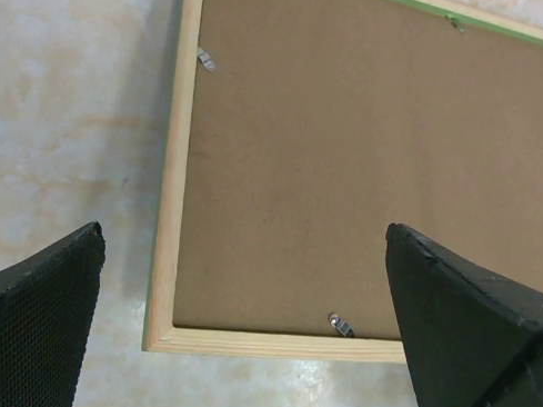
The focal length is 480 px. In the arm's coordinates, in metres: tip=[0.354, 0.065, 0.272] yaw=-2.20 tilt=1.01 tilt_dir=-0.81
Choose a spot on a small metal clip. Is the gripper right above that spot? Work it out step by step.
Small metal clip: at (203, 55)
Going straight down, the gripper lands at: (163, 233)
Error right in the picture ≈ 0.031 m
Error up in the picture ≈ 0.146 m
Picture right, in the arm's axes = (cos(yaw), sin(yaw)) = (cos(-2.20), sin(-2.20)) = (-0.589, -0.808)
Picture up, in the arm's axes = (-sin(yaw), cos(yaw)) = (0.808, -0.589)
Move = error right * picture right + error up * picture up = 0.031 * (-0.589, -0.808) + 0.146 * (0.808, -0.589) = (0.100, -0.111) m
Goal = tip + move = (0.354, 0.065) + (0.100, -0.111) = (0.454, -0.046) m
Length of the move = sqrt(0.100^2 + (-0.111)^2) = 0.149 m
Lined up (within 0.02 m)? 0.149 >= 0.02, so no
